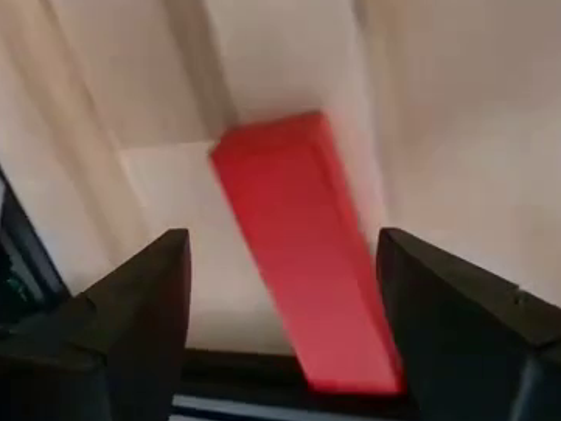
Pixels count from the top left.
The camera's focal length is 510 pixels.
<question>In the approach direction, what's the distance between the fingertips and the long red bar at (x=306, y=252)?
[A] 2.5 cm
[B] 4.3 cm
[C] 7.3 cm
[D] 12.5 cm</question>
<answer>A</answer>
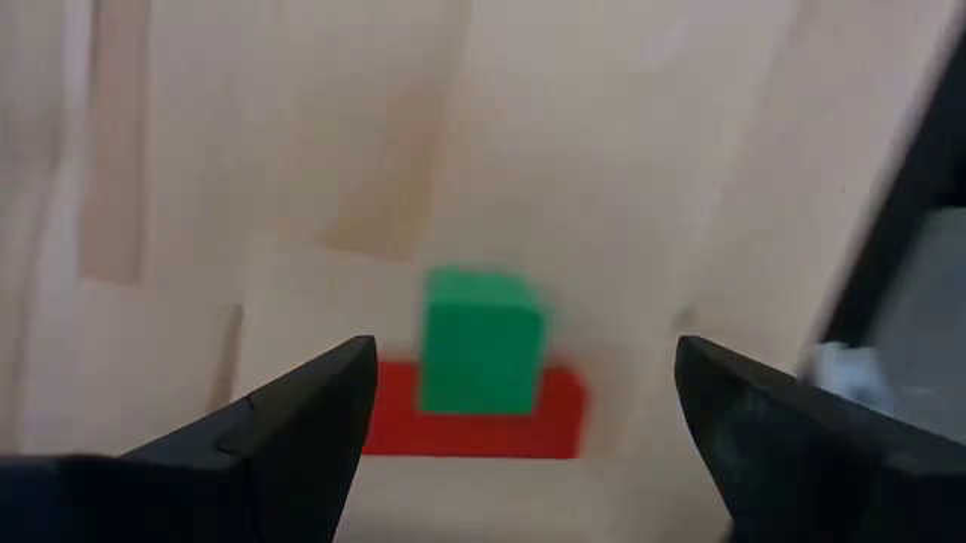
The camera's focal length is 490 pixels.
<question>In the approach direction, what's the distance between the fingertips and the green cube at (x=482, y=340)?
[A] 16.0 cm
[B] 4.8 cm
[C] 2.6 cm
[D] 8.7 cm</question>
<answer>C</answer>
